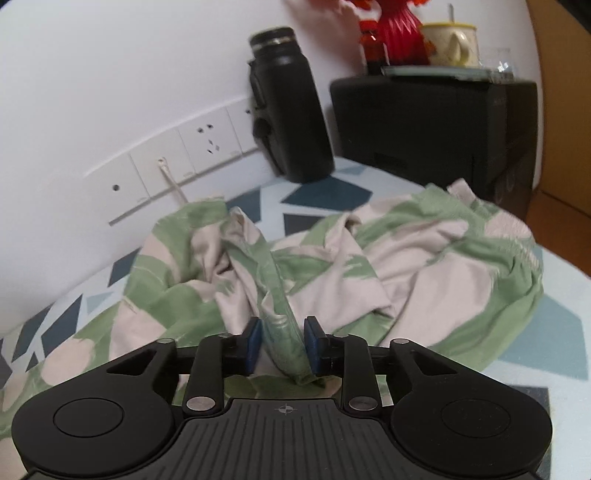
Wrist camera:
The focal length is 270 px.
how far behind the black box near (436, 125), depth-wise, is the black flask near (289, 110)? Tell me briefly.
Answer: Around 84 mm deeper.
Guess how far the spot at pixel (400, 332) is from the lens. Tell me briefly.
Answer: I'd estimate 162 mm.
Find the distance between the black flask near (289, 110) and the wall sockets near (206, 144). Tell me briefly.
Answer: Approximately 142 mm.
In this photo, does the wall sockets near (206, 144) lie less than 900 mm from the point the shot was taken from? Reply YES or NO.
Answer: YES
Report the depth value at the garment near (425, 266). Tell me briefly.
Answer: About 193 mm from the camera.
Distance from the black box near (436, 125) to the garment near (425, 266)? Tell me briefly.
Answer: My estimate is 200 mm.
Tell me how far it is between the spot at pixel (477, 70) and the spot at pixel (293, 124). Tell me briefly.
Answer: The distance is about 264 mm.
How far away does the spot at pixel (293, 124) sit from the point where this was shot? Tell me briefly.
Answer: It's roughly 370 mm from the lens.
